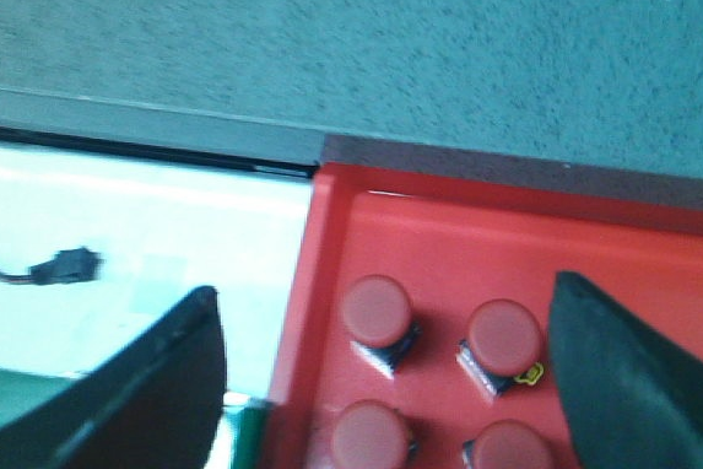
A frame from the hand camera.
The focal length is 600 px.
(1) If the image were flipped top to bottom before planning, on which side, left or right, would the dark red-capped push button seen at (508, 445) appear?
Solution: Right.
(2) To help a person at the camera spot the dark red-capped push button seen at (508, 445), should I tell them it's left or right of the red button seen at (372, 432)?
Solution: Right.
